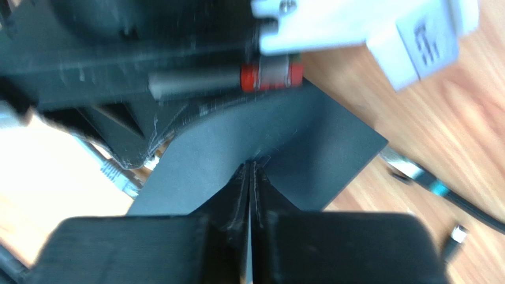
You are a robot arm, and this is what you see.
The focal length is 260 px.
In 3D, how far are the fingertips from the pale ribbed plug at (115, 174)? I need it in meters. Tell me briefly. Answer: Right now, the pale ribbed plug at (115, 174) is 0.109 m from the gripper tips.
